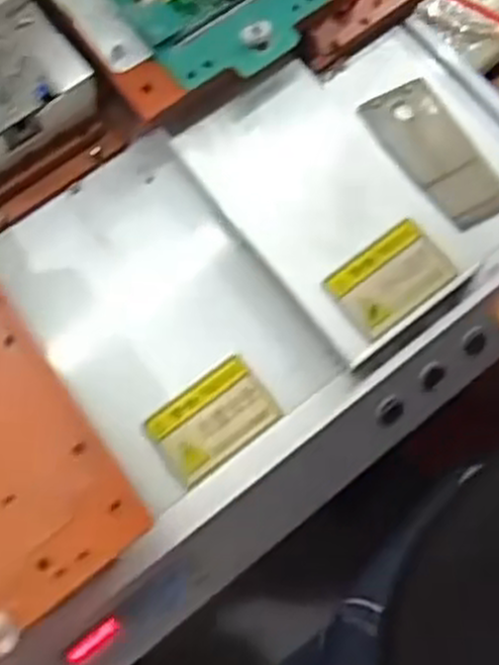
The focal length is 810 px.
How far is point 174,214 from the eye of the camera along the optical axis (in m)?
0.588

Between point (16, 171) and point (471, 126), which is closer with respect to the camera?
point (16, 171)

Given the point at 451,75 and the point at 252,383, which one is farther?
the point at 451,75

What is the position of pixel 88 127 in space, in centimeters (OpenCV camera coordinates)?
(-11.6, -14.7, 56.4)

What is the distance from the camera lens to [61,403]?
19.75 inches

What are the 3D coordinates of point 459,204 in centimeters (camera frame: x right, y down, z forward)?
(15.0, -9.4, 59.9)

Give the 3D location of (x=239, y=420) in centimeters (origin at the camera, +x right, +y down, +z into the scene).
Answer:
(-0.8, 5.6, 56.1)

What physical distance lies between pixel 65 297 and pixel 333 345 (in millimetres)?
189

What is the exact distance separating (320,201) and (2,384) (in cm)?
25.9

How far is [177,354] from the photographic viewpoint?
0.569m

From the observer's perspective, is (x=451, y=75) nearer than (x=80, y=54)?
No

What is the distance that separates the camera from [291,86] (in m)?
0.594

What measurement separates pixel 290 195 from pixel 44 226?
18.1cm

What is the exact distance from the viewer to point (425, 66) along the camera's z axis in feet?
2.050

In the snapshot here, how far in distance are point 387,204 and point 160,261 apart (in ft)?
0.555

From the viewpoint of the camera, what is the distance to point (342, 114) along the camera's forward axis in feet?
1.979

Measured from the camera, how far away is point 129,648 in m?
0.553

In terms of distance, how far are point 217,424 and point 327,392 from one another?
0.076 m

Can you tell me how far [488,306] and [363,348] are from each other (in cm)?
10.3

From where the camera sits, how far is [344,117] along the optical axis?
23.73 inches

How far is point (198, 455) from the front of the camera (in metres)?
0.555
